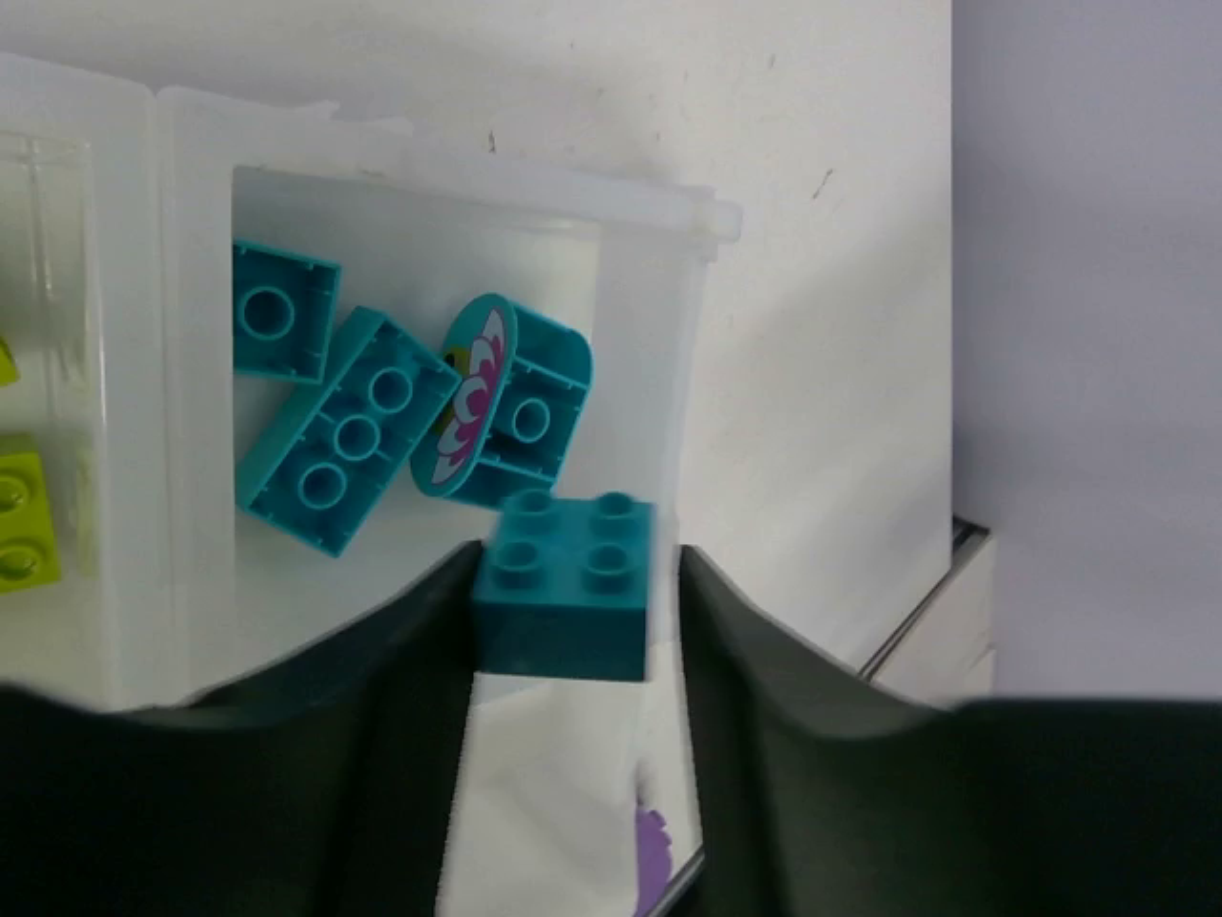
Starting from the glossy teal brick @ (287,291), which way in the image do you go to reach the lego @ (340,438): up or down?
Answer: down
Is the lego @ (340,438) too wide to fit between gripper fingers opened all the way to 14 mm?
Answer: yes
